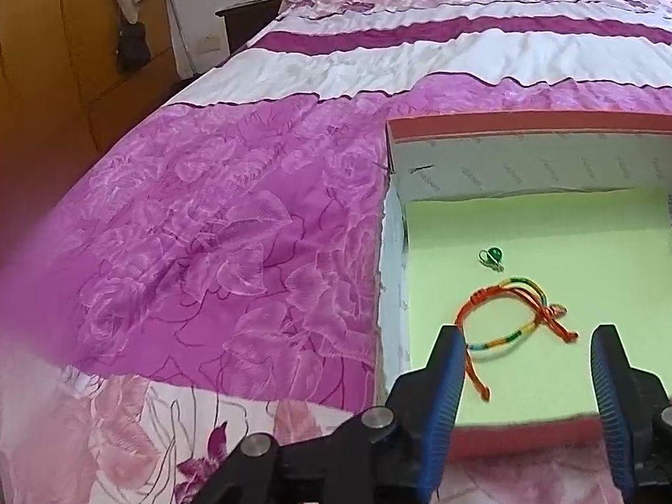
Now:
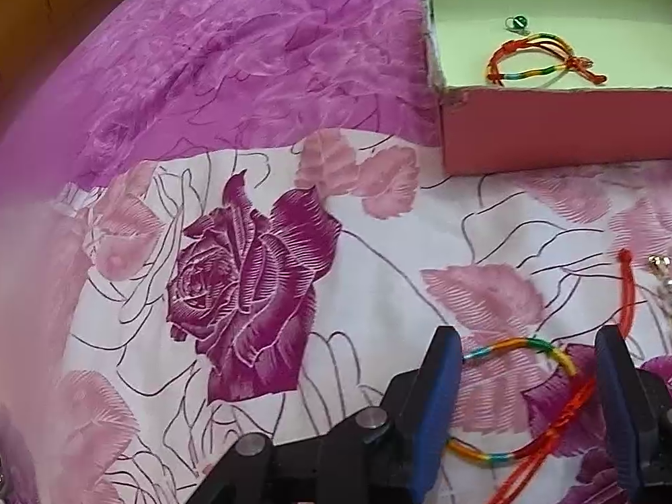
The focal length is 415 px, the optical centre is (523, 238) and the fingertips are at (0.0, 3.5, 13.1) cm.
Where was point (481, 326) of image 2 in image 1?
out of view
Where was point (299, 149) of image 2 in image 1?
[273, 412]
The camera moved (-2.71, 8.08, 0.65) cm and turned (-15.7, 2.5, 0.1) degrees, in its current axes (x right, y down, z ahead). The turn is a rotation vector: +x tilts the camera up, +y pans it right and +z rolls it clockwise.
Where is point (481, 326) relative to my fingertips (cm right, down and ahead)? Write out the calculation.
Match in image 1: out of view, so can't triangulate
Estimated depth ~ 13.7 cm
Right of the camera = (x - centre x) * depth / focal length = (481 - 523) * 13.7 / 415 = -1.4 cm
Down from the camera = (y - centre y) * depth / focal length = (326 - 238) * 13.7 / 415 = 2.9 cm
From the fingertips = (right, down, depth) - fingertips = (-1.4, 2.9, 13.7) - (0.0, 3.5, 13.1) = (-1.4, -0.6, 0.6) cm
Between the fingers? maybe
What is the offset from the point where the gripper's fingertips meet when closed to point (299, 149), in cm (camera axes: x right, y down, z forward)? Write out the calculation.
Match in image 1: (273, 412)
Lens distortion: too large to triangulate
Estimated depth ~ 17.0 cm
Right of the camera ~ -10.5 cm
Down from the camera ~ -4.1 cm
From the fingertips = (right, down, depth) - fingertips = (-10.5, -4.1, 17.0) - (0.0, 3.5, 13.1) = (-10.5, -7.6, 3.9) cm
Between the fingers? no
